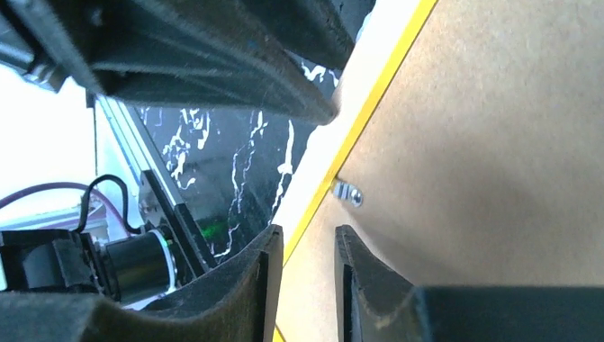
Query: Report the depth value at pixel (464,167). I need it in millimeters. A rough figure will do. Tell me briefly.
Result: Somewhere near 120mm.
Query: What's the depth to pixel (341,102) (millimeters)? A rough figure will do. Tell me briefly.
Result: Around 148mm.
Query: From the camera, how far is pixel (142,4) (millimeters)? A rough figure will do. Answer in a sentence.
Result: It's about 89mm away.
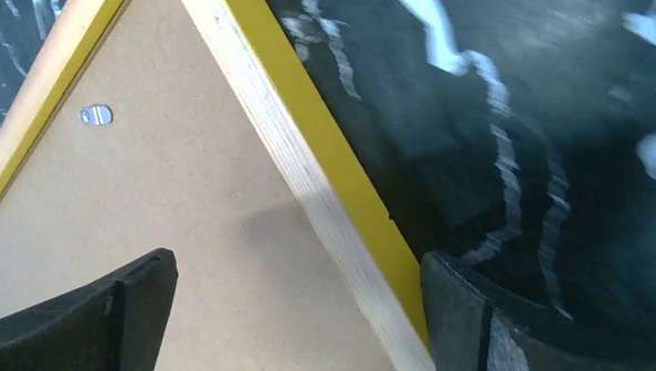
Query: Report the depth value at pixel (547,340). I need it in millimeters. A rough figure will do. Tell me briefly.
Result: Somewhere near 76mm.
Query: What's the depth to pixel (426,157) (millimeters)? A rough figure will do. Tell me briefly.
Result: Around 142mm.
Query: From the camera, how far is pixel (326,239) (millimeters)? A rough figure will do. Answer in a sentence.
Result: It's about 153mm away.
